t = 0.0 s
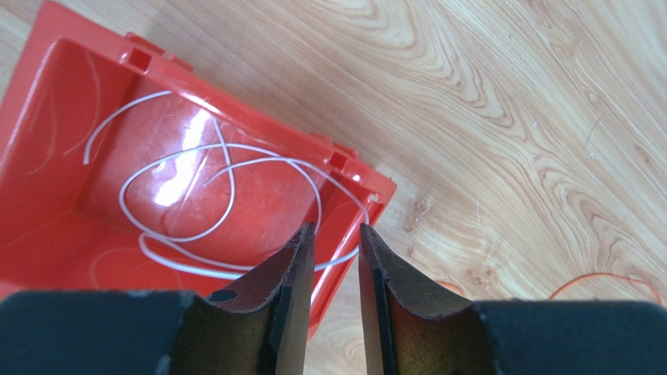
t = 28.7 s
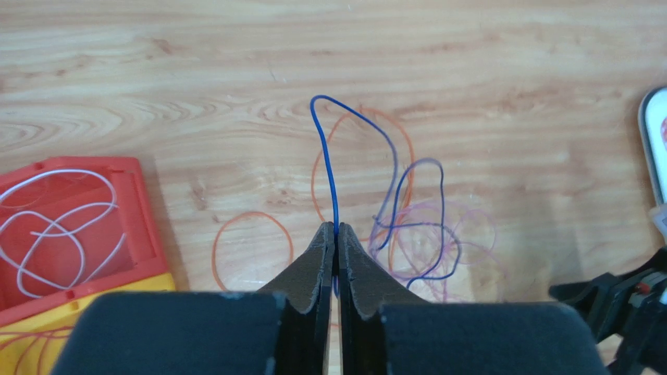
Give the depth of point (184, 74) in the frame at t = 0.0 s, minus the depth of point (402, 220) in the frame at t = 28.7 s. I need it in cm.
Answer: -24.5 cm.
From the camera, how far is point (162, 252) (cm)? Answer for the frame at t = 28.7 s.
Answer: Approximately 33.2 cm.
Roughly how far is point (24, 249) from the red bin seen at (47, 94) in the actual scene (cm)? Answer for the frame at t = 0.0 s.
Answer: Approximately 7.7 cm.
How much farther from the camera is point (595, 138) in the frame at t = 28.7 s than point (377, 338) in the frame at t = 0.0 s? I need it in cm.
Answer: 32.8 cm.
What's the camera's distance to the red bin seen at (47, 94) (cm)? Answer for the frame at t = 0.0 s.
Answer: Approximately 13.0 cm.
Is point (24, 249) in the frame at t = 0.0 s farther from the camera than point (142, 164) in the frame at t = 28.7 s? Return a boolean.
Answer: False
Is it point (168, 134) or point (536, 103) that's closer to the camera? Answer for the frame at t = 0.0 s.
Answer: Point (168, 134).
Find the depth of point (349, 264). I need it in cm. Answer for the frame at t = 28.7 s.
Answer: Approximately 9.7 cm.
